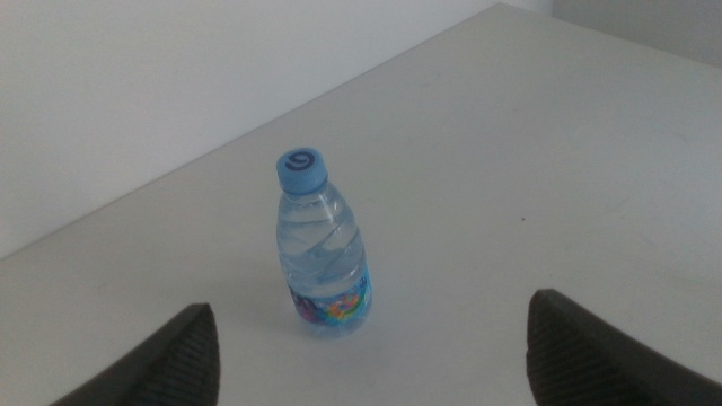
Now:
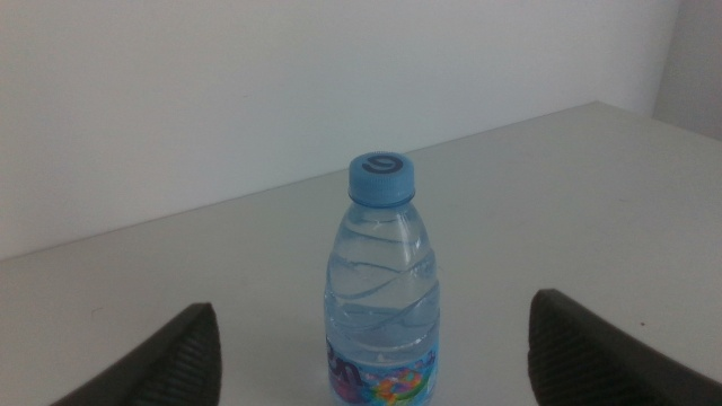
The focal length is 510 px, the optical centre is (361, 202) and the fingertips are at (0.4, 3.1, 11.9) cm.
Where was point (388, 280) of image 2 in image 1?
[321, 239]
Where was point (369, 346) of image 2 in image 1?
[317, 285]
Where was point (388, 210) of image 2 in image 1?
[312, 194]
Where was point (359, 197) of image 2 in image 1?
[287, 189]
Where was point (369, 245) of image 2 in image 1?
[302, 218]
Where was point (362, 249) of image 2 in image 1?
[298, 222]
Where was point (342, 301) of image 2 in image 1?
[292, 259]
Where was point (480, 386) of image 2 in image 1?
[405, 289]
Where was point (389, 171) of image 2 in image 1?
[306, 167]
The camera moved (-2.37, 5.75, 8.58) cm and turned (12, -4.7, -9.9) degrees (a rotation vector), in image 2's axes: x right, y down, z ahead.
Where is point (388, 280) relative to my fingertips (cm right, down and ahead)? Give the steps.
In image 1: (321, 239)
Lens distortion: small
Corrected for the turn = (321, 239) rotated by (-12, 4.7, 9.9) degrees = (347, 345)
Parallax in y = 345 - 280 = 65 px
Pixels from centre = 345 - 202 = 143 px
Depth = (focal length × move down - pixels from centre × move ahead) / parallax = (510 × 5.75 - 143 × 8.58) / 65 = (2932.5 - 1226.94) / 65 = 1705.56 / 65 = 26.2 cm
Right of the camera = (x - centre x) × depth / focal length = (388 - 361) × 26.2 / 510 = 1.4 cm
Down from the camera = (y - centre y) × depth / focal length = (280 - 202) × 26.2 / 510 = 4.0 cm
Offset = (right, down, depth) - fingertips = (1.4, 4.0, 26.2) - (0.4, 3.1, 11.9) = (1.0, 0.9, 14.3) cm
Between the fingers? no
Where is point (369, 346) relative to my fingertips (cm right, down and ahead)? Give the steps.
In image 1: (317, 285)
Lens distortion: small
Corrected for the turn = (317, 285) rotated by (-12, 4.7, 9.9) degrees = (334, 393)
Parallax in y = 393 - 346 = 47 px
Pixels from centre = 393 - 202 = 191 px
Depth = (focal length × move down - pixels from centre × move ahead) / parallax = (510 × 5.75 - 191 × 8.58) / 47 = (2932.5 - 1638.78) / 47 = 1293.72 / 47 = 27.5 cm
Right of the camera = (x - centre x) × depth / focal length = (369 - 361) × 27.5 / 510 = 0.4 cm
Down from the camera = (y - centre y) × depth / focal length = (346 - 202) × 27.5 / 510 = 7.8 cm
Offset = (right, down, depth) - fingertips = (0.4, 7.8, 27.5) - (0.4, 3.1, 11.9) = (0.0, 4.7, 15.6) cm
Between the fingers? no
